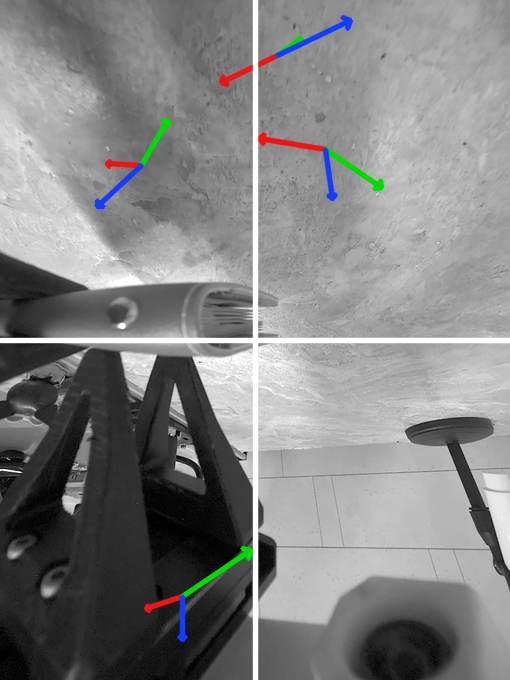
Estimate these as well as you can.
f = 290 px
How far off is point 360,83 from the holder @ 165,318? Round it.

11 cm

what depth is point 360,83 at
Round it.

10 cm

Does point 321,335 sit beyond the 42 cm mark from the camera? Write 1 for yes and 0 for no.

0

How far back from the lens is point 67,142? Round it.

11 cm

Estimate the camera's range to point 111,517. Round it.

8 cm

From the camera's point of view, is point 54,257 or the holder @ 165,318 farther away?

point 54,257

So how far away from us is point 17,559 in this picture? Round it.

9 cm

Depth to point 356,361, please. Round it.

29 cm

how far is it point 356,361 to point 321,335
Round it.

7 cm

